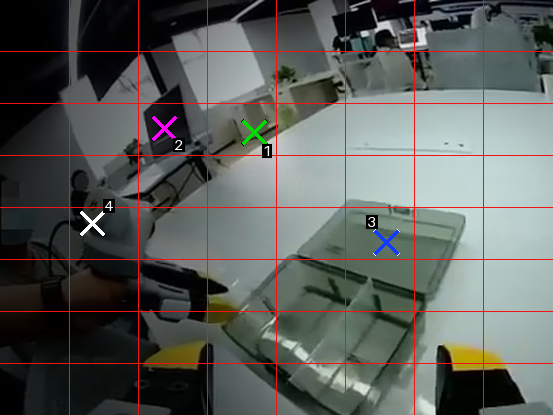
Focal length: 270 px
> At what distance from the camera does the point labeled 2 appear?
0.97 metres
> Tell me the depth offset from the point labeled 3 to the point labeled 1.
4.30 metres
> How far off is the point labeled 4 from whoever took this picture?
0.20 metres
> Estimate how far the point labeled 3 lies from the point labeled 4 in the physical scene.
0.31 metres
